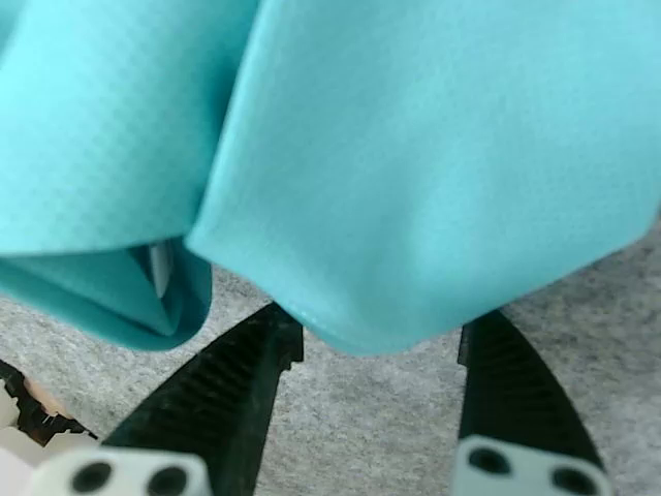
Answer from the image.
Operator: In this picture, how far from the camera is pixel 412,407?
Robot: Approx. 15.1 cm.
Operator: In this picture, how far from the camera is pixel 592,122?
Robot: Approx. 7.5 cm.
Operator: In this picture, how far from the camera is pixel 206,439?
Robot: Approx. 8.0 cm.
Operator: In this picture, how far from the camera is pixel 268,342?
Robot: Approx. 10.7 cm.
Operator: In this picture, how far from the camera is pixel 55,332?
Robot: Approx. 19.4 cm.
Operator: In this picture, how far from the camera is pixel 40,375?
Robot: Approx. 22.0 cm.
